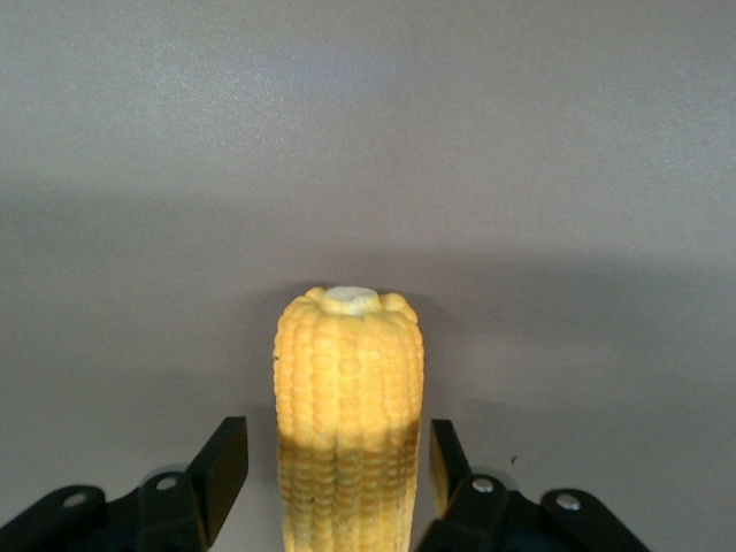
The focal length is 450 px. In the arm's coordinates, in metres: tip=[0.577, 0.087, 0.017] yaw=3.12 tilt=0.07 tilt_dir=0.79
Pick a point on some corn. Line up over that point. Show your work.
Corn: pixel (347, 414)
Going straight down, the gripper lands at: (341, 439)
Offset right in the image ≈ 0.006 m
Offset up in the image ≈ 0.023 m
Image right, in the arm's axes = (cos(yaw), sin(yaw)) = (cos(3.12), sin(3.12)) = (-1.000, 0.022)
Image up, in the arm's axes = (-sin(yaw), cos(yaw)) = (-0.022, -1.000)
Move = offset right · image right + offset up · image up = 0.006 · (-1.000, 0.022) + 0.023 · (-0.022, -1.000) = (-0.007, -0.023) m
Goal = tip + move = (0.577, 0.087) + (-0.007, -0.023) = (0.570, 0.064) m
Length of the move = √((-0.007)² + (-0.023)²) = 0.024 m
Lined up before moving (within 0.02 m)? 0.024 ≥ 0.02, so no
